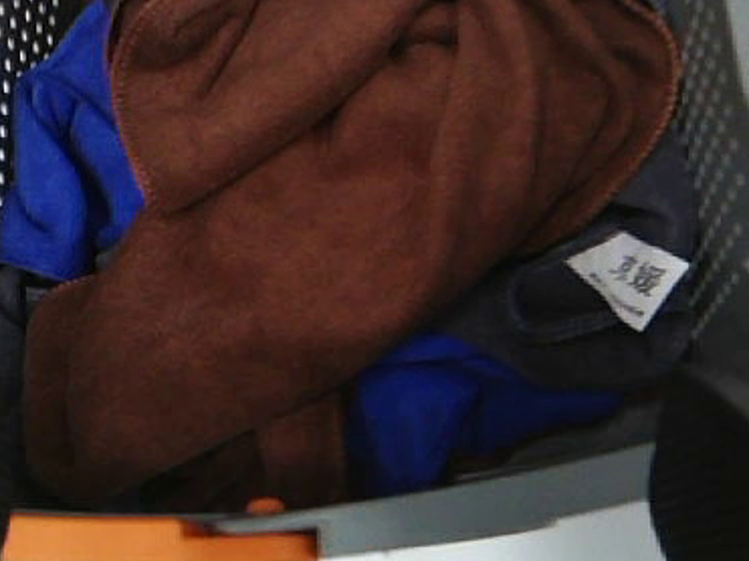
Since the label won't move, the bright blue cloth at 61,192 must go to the right in the image to meet it.
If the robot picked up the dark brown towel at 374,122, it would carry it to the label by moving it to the right in the frame.
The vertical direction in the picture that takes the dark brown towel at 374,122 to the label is down.
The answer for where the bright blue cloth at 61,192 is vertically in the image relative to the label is up.
